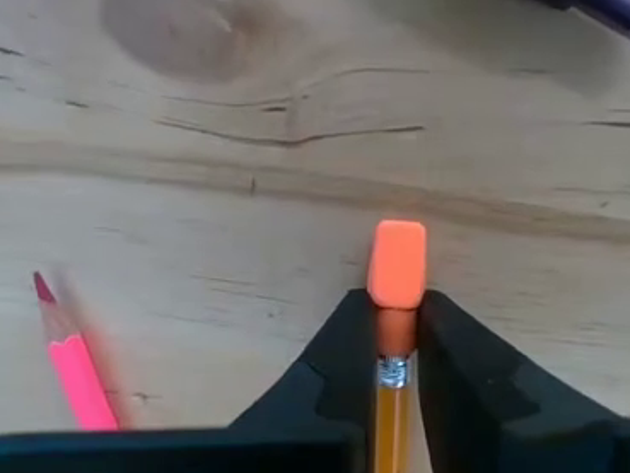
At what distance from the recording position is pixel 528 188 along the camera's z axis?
3.71 inches

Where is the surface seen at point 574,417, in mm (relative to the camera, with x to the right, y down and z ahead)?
(29, 20, 61)

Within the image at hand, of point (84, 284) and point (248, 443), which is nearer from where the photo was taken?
point (248, 443)

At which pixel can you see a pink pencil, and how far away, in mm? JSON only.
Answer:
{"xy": [72, 371], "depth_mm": 120}

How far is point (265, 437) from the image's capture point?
36 millimetres

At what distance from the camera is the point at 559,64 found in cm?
8.7

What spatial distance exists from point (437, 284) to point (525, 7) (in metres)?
0.050

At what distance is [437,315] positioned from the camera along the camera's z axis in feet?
0.301

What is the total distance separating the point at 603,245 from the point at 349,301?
46 millimetres

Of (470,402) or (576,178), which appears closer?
(470,402)

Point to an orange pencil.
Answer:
(388, 407)

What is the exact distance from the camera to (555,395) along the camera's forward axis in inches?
2.57

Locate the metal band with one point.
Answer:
(388, 371)

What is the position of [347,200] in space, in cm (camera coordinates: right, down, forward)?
(0.6, -0.7, 10.1)

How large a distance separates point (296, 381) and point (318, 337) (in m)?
0.015

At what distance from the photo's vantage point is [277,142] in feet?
0.326

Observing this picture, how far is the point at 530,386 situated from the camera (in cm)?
6.7

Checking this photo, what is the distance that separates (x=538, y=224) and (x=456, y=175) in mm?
17

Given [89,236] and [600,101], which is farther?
[89,236]

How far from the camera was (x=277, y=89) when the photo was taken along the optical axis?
0.096m
